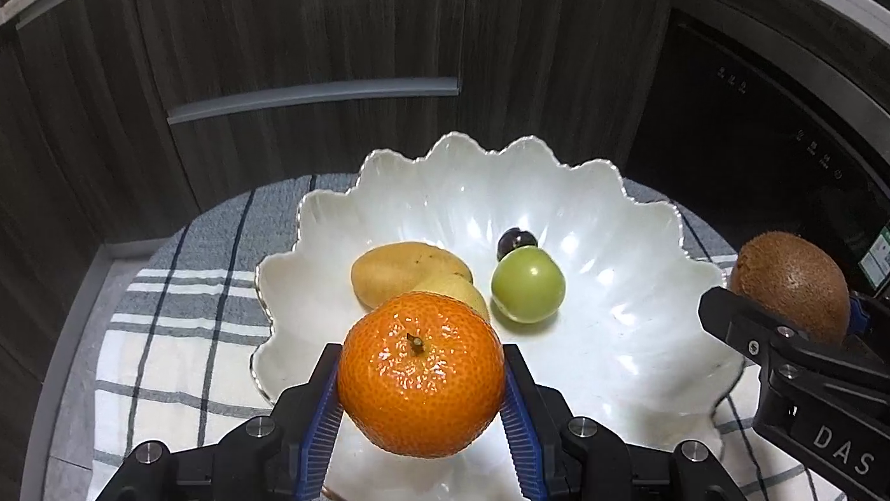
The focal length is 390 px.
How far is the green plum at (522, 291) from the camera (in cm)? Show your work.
Actual size ≈ 4.4 cm
Opposite edges: (502, 312), (553, 261)
Size in pixels = √((553 - 502)² + (312 - 261)²) = 72 px
Distance = focal length × actual size / size in pixels = 390 × 4.4 / 72 = 23.8 cm
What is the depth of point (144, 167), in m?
0.700
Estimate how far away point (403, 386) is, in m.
0.088
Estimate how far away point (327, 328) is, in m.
0.229
